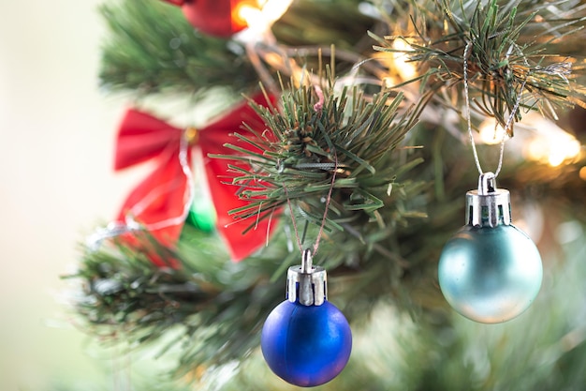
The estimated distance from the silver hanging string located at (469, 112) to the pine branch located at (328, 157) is 5.1 cm.
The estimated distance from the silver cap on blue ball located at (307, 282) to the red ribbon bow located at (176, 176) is 14.2 cm.
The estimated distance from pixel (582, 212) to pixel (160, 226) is 19.3 cm.
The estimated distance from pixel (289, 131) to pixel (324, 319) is 5.9 cm.
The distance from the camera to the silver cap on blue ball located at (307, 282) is 27.6 cm.
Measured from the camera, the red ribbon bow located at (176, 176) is 40.1 cm away.
